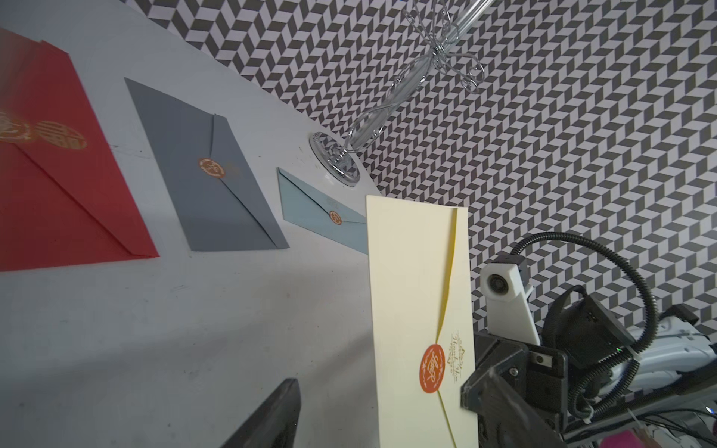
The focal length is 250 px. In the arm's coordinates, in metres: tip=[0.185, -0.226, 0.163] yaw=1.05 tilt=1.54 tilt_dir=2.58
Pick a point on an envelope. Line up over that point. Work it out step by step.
Envelope: pixel (415, 295)
Spot straight below the gripper: below the image
Gap right in the image ≈ 0.030 m
Gap up in the image ≈ 0.068 m
Image right, in the arm's axes = (cos(yaw), sin(yaw)) = (cos(1.05), sin(1.05)) = (0.498, 0.867)
Image up, in the arm's axes = (-sin(yaw), cos(yaw)) = (-0.867, 0.498)
Move = gap right · image right + gap up · image up = 0.030 · (0.498, 0.867) + 0.068 · (-0.867, 0.498) = (-0.044, 0.060) m
Goal = tip + move = (0.185, -0.226) + (-0.044, 0.060) = (0.141, -0.166) m
Distance to move = √((-0.044)² + 0.060²) = 0.074 m
Already lined up (within 0.02 m)? 0.074 ≥ 0.02, so no
